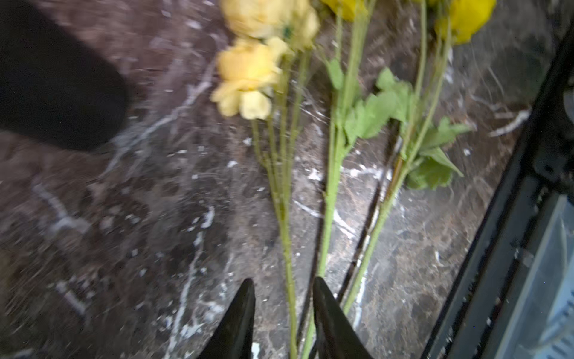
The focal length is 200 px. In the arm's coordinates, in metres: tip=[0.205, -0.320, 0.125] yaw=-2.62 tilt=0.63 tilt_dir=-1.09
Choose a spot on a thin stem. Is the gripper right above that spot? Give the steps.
Thin stem: pixel (287, 236)
Where the gripper would land: (279, 244)
Offset right in the image: about 0.009 m
Offset up in the image: about 0.009 m
Image right, in the arm's axes = (cos(yaw), sin(yaw)) = (cos(-2.62), sin(-2.62)) = (-0.867, -0.498)
Image up, in the arm's axes = (-sin(yaw), cos(yaw)) = (0.498, -0.867)
Move = offset right * image right + offset up * image up = 0.009 * (-0.867, -0.498) + 0.009 * (0.498, -0.867) = (-0.003, -0.012) m
New position = tip + move = (0.205, -0.320) + (-0.003, -0.012) = (0.202, -0.332) m
Distance to move = sqrt((-0.003)^2 + (-0.012)^2) = 0.012 m
Lined up (within 0.02 m)? 0.012 < 0.02, so yes
